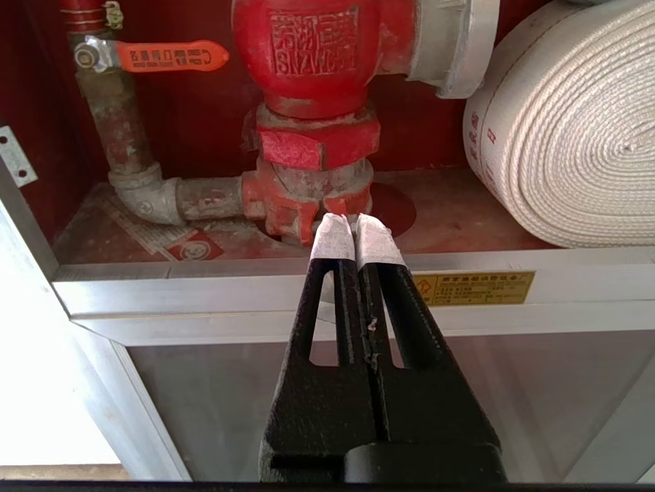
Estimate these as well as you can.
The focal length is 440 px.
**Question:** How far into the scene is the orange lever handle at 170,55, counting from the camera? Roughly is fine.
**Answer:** 27 centimeters

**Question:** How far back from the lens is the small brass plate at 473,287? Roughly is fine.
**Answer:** 34 centimeters

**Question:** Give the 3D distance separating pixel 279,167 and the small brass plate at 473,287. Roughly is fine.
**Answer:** 17 centimeters

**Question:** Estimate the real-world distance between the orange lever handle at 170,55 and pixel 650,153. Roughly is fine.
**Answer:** 33 centimeters

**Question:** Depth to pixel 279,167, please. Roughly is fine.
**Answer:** 34 centimeters

